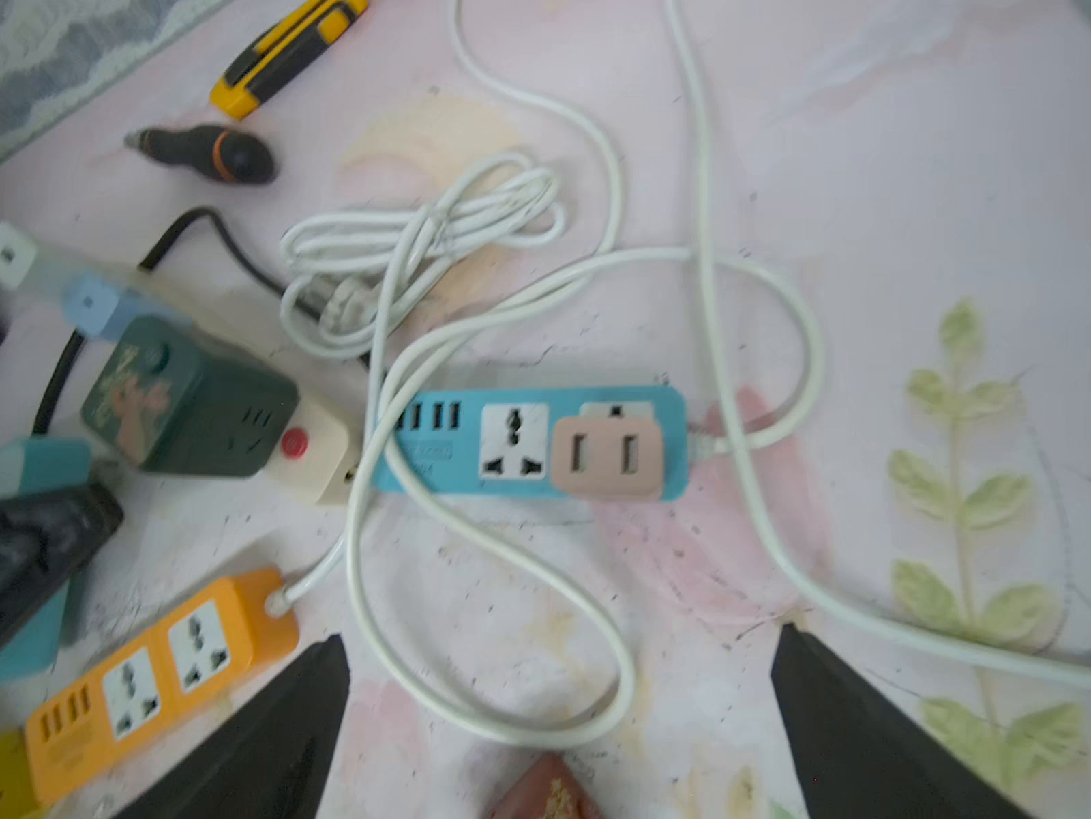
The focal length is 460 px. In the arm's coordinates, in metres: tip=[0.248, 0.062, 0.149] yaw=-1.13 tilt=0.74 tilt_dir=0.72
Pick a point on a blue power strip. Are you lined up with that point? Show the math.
Blue power strip: at (474, 439)
Where the gripper would land, going straight down: (629, 582)
Offset right in the picture ≈ -0.071 m
Offset up in the picture ≈ 0.063 m
Picture right, in the arm's axes = (cos(yaw), sin(yaw)) = (cos(-1.13), sin(-1.13)) = (0.427, -0.904)
Picture up, in the arm's axes = (-sin(yaw), cos(yaw)) = (0.904, 0.427)
Move = offset right × picture right + offset up × picture up = -0.071 × (0.427, -0.904) + 0.063 × (0.904, 0.427) = (0.027, 0.091) m
Target = tip + move = (0.248, 0.062) + (0.027, 0.091) = (0.275, 0.153) m
Distance to move = √(0.027² + 0.091²) = 0.095 m
Lined up (within 0.02 m)? 0.095 ≥ 0.02, so no
